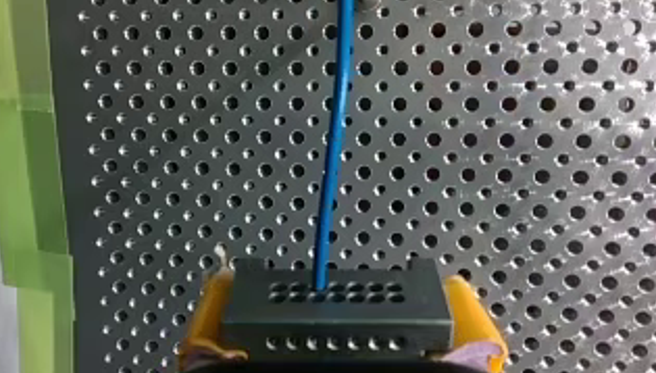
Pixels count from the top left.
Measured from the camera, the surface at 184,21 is 37 centimeters away.
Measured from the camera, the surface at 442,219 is 37 centimeters away.
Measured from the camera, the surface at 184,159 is 39 centimeters away.
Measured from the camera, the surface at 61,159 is 40 centimeters away.
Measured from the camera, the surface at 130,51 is 38 centimeters away.
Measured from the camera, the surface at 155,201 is 39 centimeters away.
